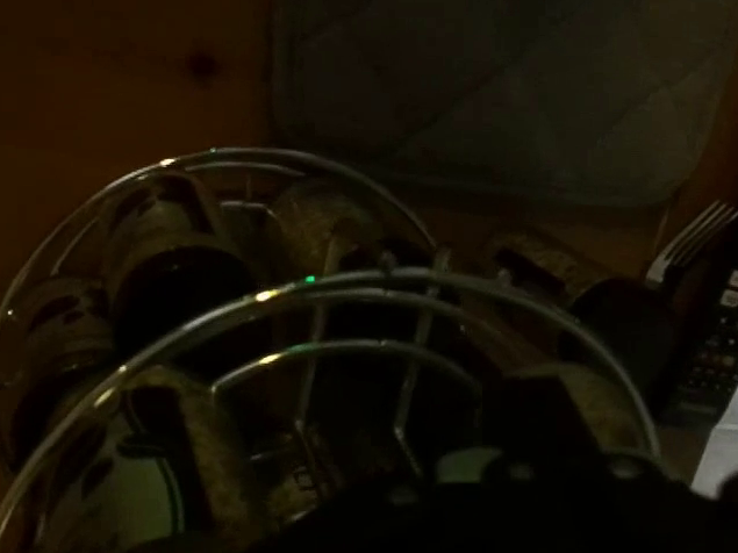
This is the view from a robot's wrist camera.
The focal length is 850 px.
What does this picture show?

It shows a dimly lit wooden surface with a metal wire rack of glass containers, a quilted mat and a fork.

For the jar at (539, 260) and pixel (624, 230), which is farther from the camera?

pixel (624, 230)

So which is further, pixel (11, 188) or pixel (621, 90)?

pixel (621, 90)

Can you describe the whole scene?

In a very dim view of a wooden surface, a shiny wire rack holds several glass jars or bottles. A quilted mat lies behind it, and on the right are a fork, a dark object with small buttons and the edge of something white like paper.

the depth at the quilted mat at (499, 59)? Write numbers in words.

thirty-five centimetres

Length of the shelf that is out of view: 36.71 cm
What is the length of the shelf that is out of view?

The out-of-view shelf is 36.71 cm long.

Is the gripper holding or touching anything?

It's too dark to tell whether the dark shape at the bottom edge, which may be the gripper, is holding or touching anything.

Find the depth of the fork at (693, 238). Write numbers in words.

forty-two centimetres

